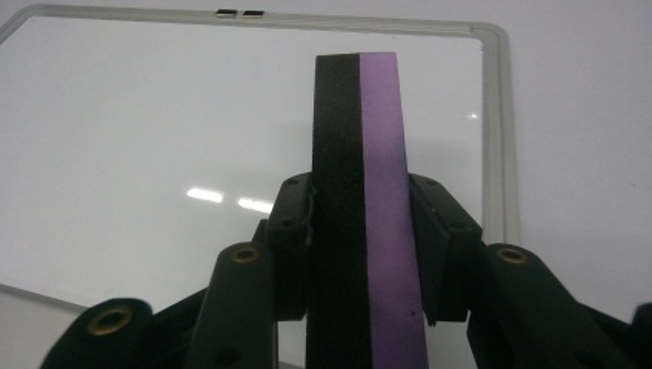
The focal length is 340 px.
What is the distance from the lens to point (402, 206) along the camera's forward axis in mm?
93

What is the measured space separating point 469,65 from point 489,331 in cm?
21.5

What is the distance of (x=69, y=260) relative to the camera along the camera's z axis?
0.626ft

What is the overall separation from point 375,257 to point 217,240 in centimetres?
12.5

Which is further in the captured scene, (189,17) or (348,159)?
(189,17)

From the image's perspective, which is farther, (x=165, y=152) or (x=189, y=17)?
(x=189, y=17)

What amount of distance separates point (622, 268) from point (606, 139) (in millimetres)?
81

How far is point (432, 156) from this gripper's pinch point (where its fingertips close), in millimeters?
106

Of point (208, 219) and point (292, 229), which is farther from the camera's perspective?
point (208, 219)

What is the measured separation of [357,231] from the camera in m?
0.090

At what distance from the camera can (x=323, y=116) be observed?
11.4 cm

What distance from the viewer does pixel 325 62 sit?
0.433ft

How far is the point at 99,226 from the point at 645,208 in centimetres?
30.7

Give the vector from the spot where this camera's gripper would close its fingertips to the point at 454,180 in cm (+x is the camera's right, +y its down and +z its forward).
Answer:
(6.5, -0.9, 7.8)

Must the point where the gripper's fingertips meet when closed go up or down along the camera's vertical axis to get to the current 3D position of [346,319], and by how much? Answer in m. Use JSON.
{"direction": "down", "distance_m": 0.026}

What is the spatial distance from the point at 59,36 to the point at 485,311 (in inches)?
15.70

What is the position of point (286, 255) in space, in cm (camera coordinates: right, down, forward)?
(-0.9, 1.6, 7.4)

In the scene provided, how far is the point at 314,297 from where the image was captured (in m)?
0.083

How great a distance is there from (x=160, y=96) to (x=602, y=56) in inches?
12.55

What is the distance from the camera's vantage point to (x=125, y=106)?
0.813 ft

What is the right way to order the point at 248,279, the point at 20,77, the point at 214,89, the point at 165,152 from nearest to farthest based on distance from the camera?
the point at 248,279 → the point at 165,152 → the point at 214,89 → the point at 20,77

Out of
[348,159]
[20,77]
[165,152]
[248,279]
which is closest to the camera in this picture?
[248,279]

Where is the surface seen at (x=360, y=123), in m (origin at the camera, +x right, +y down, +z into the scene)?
(0.012, -0.020, 0.110)

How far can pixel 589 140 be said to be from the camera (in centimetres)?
20.0

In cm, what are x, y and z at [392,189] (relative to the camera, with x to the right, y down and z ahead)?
(1.9, 0.2, 9.6)

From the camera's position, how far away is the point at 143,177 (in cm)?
21.4

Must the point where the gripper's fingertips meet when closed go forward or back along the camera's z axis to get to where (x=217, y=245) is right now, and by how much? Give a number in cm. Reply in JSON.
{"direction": "forward", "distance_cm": 7.3}
